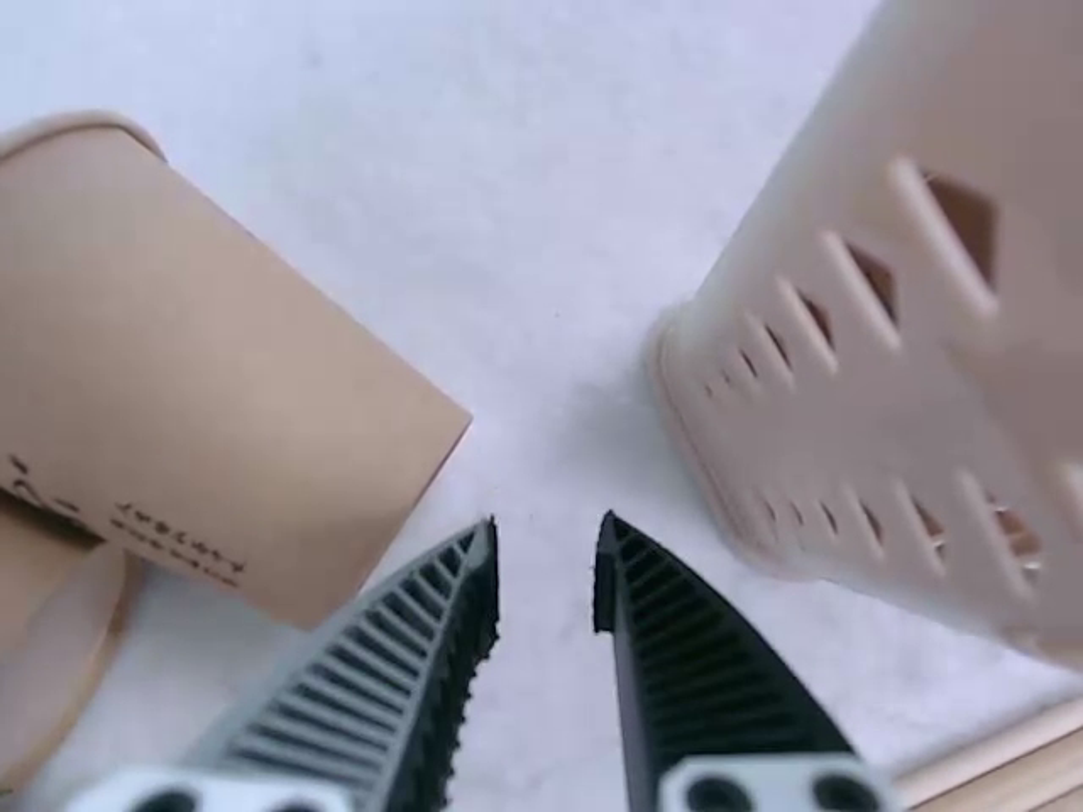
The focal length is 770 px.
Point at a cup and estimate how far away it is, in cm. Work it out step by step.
Position in the image: (186, 422)
Edge pixels: (55, 510), (274, 255)
Apparent size = √((274 − 55)² + (510 − 255)²) = 336 px
True size ≈ 5.6 cm
Distance = focal length × true size ÷ apparent size = 770 × 5.6 ÷ 336 = 12.8 cm
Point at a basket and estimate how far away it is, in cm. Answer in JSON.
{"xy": [896, 340], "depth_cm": 8.3}
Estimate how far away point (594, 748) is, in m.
0.173
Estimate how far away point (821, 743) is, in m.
0.086
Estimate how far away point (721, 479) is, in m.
0.166
